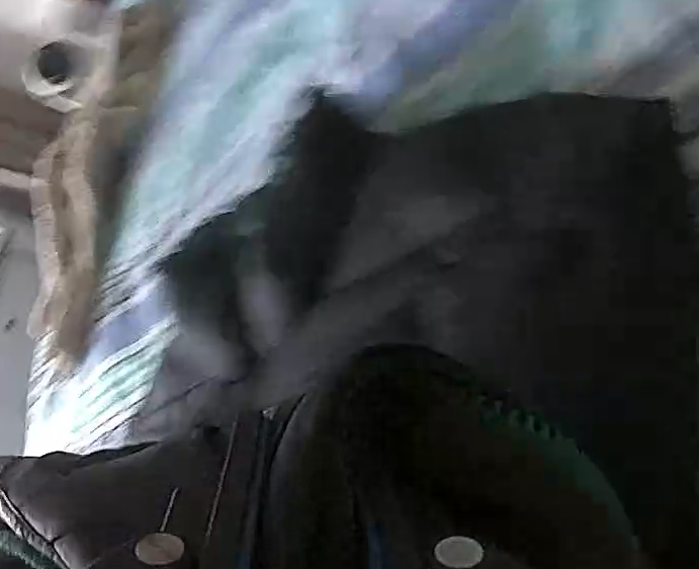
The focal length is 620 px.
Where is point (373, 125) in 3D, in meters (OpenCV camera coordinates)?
(0.016, -0.097, 0.376)

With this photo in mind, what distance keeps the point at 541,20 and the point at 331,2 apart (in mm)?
250

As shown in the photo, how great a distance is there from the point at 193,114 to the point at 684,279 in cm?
61.7

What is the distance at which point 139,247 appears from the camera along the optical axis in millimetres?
719

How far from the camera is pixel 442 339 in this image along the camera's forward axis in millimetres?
243

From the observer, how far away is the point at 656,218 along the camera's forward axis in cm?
20.1

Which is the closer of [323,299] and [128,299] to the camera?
[323,299]

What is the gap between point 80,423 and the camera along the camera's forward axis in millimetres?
745

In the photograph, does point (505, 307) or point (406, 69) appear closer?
point (505, 307)

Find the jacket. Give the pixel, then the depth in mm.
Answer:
(500, 253), 236 mm

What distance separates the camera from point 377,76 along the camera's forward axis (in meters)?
0.387

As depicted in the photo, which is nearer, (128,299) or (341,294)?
(341,294)

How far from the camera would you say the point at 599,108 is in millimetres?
227

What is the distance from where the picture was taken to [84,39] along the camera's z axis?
6.860 feet

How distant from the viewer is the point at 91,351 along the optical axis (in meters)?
0.769

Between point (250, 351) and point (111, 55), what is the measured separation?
818 mm

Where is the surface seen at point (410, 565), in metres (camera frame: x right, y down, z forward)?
(0.008, 0.037, 0.076)

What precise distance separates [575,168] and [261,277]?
195 mm
